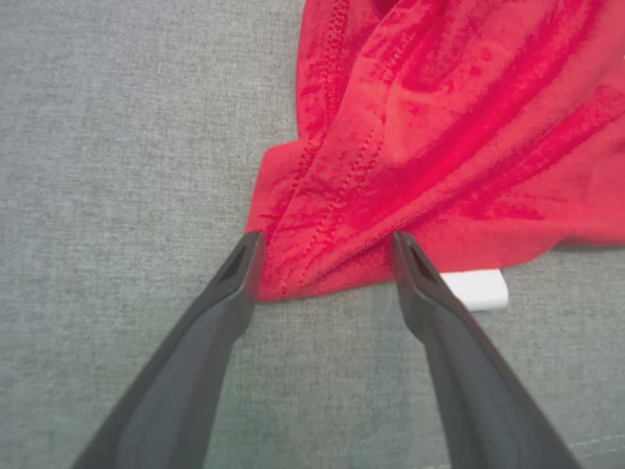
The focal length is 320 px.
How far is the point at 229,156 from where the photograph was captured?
0.108 m

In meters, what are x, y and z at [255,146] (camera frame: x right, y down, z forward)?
(-0.020, -0.031, 0.111)

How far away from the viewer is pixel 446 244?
0.354 ft

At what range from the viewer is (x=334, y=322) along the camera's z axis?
0.100 m

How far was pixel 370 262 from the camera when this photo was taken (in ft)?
0.345

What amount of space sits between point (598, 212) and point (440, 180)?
6.8cm

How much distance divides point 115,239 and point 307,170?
63 millimetres

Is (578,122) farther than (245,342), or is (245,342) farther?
(578,122)

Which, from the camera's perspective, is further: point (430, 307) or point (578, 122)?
point (578, 122)

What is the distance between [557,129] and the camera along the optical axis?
126 millimetres

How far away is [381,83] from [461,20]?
0.139ft

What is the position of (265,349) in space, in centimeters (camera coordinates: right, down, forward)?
(-1.4, 3.4, 9.6)

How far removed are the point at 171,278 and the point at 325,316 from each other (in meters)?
0.048

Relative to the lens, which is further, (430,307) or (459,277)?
(459,277)

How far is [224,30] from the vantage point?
0.125m

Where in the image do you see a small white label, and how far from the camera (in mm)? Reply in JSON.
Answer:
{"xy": [478, 290], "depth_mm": 101}

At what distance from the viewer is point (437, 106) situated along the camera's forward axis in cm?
11.4

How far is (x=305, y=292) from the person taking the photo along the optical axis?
0.100 meters
